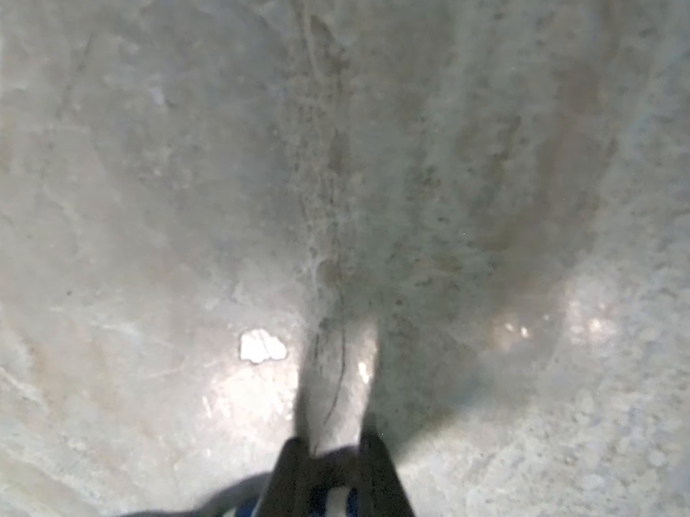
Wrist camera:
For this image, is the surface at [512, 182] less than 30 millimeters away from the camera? no
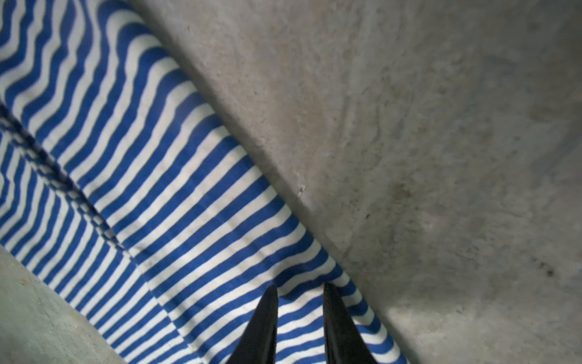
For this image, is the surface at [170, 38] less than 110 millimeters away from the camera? yes
